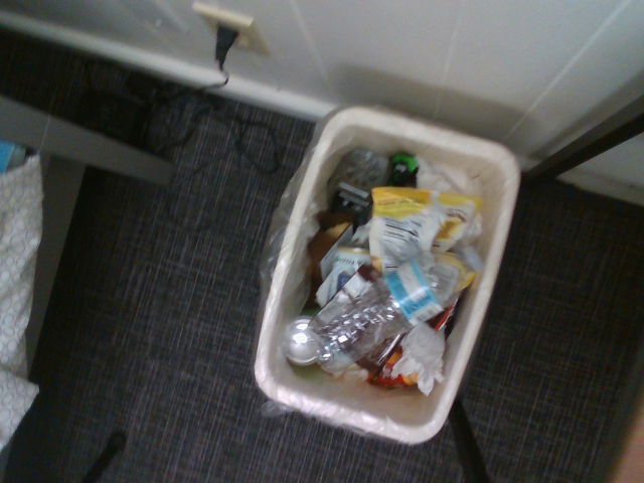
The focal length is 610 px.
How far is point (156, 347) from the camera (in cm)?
106.1
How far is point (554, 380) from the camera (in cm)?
97.7
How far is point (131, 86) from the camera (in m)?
1.038
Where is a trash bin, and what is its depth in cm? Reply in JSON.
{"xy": [406, 417], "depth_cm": 65.9}
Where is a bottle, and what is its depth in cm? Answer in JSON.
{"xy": [413, 294], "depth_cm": 69.2}
